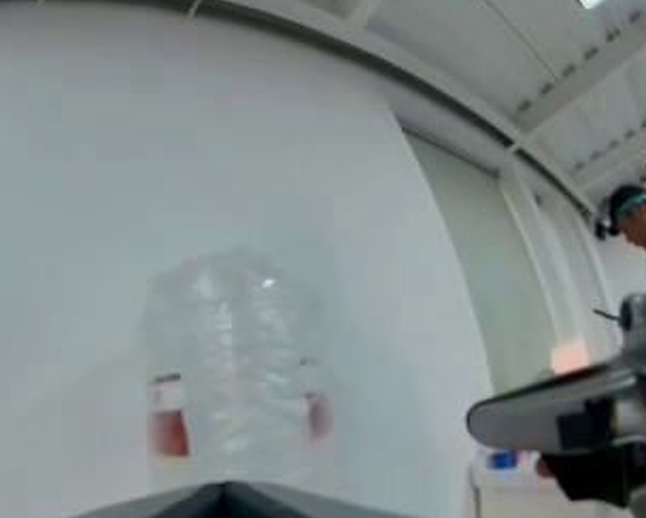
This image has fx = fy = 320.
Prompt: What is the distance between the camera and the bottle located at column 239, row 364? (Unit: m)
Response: 0.35

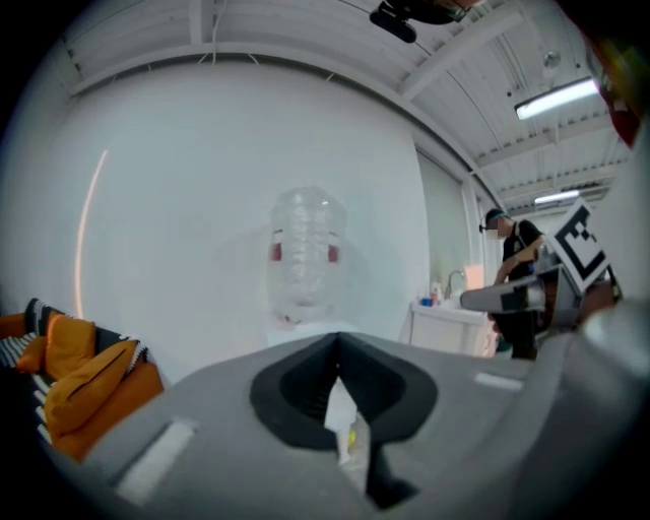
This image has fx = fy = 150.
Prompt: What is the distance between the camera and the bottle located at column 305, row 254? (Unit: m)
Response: 0.49

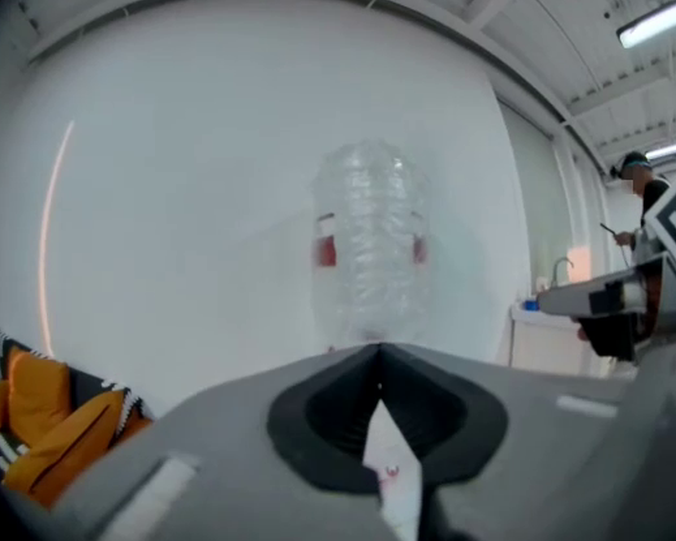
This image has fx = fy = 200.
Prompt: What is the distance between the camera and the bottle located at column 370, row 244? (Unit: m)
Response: 0.35

